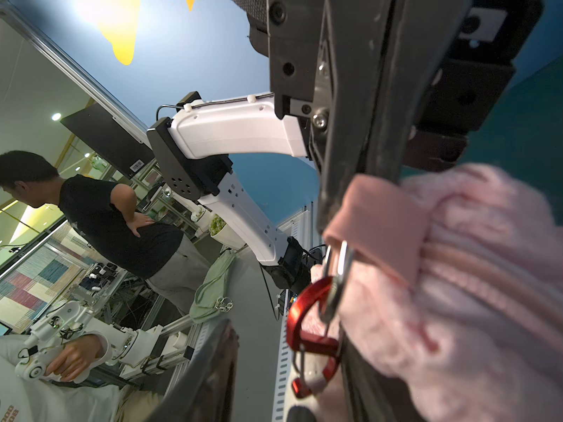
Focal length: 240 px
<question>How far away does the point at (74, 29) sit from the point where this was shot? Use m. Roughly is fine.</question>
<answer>0.64 metres</answer>
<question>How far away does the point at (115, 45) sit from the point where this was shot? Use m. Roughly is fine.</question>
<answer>0.65 metres</answer>
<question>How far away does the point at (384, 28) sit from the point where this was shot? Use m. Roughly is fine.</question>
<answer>0.07 metres</answer>
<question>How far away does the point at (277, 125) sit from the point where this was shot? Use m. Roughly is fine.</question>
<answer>0.27 metres</answer>
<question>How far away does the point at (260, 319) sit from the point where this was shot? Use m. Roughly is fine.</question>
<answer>0.66 metres</answer>
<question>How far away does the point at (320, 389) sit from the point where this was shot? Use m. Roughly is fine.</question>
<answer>0.08 metres</answer>
